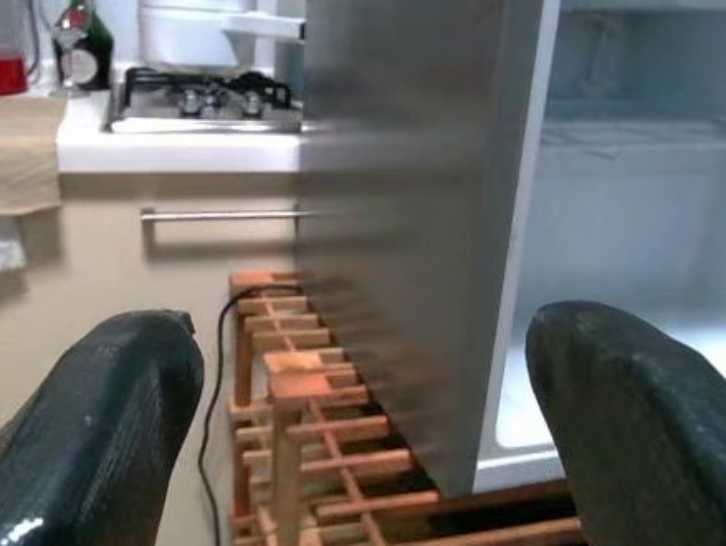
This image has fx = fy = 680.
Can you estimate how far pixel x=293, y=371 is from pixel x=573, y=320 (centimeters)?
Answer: 53.7 centimeters
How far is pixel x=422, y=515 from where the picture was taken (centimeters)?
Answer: 48.1 centimeters
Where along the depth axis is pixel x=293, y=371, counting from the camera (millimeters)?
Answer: 617 millimeters
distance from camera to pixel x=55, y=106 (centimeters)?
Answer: 89.7 centimeters
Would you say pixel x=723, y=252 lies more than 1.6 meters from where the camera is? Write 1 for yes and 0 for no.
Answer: 0
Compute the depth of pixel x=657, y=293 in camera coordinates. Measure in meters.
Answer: 0.730 meters
